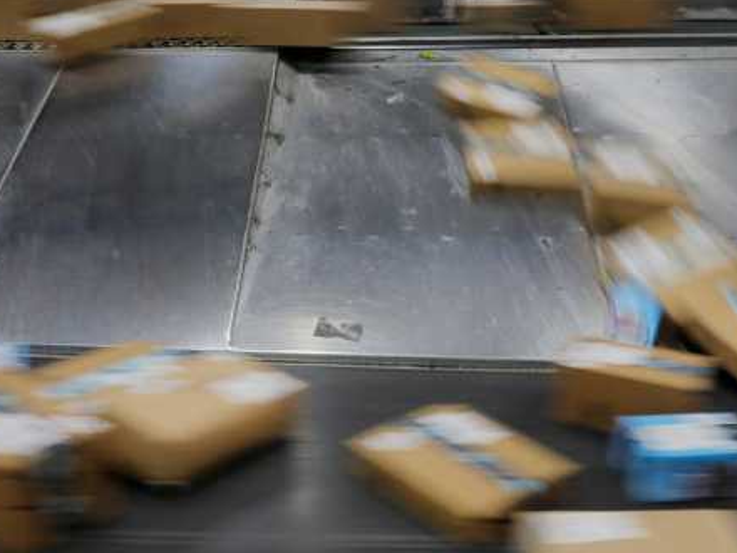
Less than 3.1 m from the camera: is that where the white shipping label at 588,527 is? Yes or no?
Yes

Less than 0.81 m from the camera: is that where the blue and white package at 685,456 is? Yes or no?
No

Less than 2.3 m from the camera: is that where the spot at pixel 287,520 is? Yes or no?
Yes

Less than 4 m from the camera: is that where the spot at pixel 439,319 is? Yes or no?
Yes

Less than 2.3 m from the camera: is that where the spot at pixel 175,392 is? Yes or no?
Yes

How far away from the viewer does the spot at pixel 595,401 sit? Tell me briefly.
Somewhere near 1.81 m.

